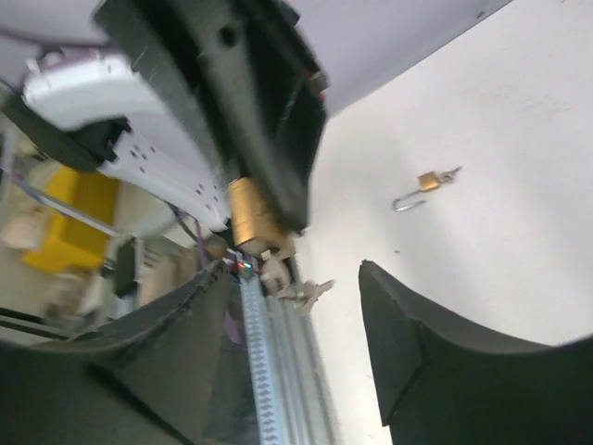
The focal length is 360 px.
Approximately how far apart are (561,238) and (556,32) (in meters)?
0.38

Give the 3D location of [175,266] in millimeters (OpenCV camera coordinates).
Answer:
(-379, 129, 1117)

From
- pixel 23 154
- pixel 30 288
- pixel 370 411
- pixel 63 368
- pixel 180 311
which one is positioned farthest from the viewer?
pixel 30 288

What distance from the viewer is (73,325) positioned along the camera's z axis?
2367mm

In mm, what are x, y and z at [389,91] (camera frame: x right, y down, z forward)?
(187, -272, 732)

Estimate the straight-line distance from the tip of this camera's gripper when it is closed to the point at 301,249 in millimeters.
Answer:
511

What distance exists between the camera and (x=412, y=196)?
58.7cm

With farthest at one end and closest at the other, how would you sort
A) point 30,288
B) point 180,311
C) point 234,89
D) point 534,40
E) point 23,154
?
point 30,288 > point 23,154 > point 534,40 > point 234,89 > point 180,311

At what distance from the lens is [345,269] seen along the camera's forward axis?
59.2 cm

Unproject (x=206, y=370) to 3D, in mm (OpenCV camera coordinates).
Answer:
(-28, 45, 110)

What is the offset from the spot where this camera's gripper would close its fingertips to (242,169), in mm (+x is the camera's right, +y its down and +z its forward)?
(-23, -42, 7)

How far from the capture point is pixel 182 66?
155 millimetres

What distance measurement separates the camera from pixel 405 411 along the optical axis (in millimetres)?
87

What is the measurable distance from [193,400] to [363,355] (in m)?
0.45

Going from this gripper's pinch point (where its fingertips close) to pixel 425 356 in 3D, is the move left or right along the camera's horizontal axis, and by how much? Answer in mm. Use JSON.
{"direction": "right", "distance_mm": 28}

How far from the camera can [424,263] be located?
52.4 cm

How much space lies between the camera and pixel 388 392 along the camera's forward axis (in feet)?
0.33

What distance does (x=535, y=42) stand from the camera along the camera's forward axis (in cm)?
60.1

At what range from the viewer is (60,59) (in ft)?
1.19

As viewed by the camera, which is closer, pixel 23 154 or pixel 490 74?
pixel 490 74

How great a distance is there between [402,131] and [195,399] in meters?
0.65

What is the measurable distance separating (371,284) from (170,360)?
70 millimetres

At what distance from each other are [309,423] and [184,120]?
1.587 feet

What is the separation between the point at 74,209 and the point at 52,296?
24.98 inches

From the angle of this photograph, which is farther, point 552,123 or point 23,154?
point 23,154

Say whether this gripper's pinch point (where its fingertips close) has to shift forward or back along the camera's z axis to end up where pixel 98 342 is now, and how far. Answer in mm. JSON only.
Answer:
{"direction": "back", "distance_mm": 83}
